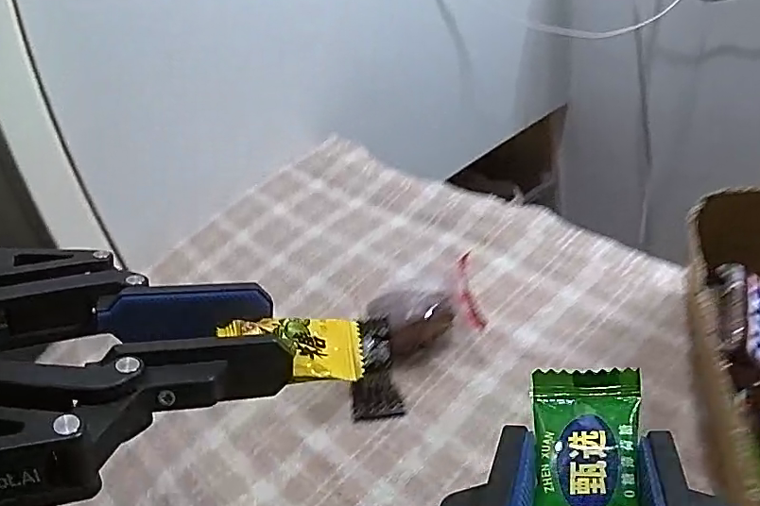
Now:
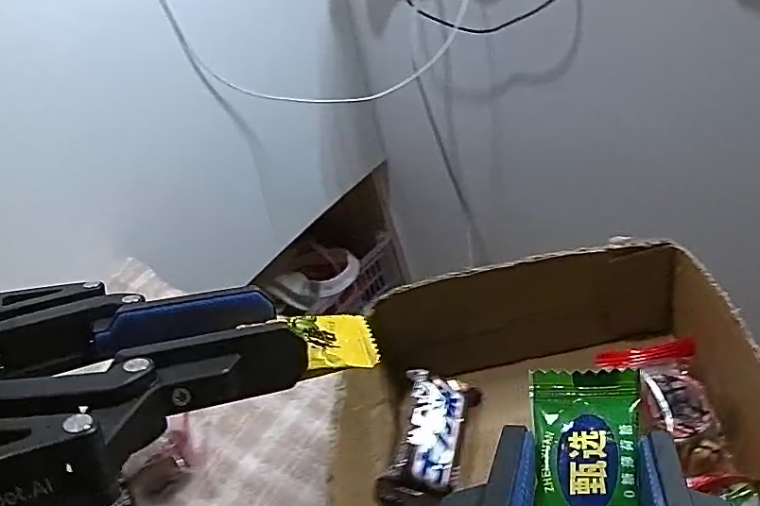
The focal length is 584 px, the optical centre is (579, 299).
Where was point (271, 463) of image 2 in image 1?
[553, 339]
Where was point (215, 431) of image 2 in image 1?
[480, 302]
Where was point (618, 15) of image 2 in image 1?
out of view
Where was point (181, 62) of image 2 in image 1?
out of view
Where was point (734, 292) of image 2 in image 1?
out of view
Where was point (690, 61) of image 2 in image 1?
out of view
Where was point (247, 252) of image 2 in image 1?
[435, 160]
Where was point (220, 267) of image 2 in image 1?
[408, 169]
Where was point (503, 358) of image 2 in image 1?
out of view
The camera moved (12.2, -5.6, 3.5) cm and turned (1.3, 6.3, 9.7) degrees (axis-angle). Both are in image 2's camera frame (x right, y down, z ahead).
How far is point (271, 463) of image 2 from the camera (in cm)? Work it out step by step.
Match in image 1: (553, 339)
Lens distortion: too large to triangulate
Estimated depth ≈ 27.3 cm
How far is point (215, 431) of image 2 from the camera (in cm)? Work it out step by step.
Match in image 1: (480, 302)
Lens distortion: too large to triangulate
Estimated depth ≈ 28.9 cm
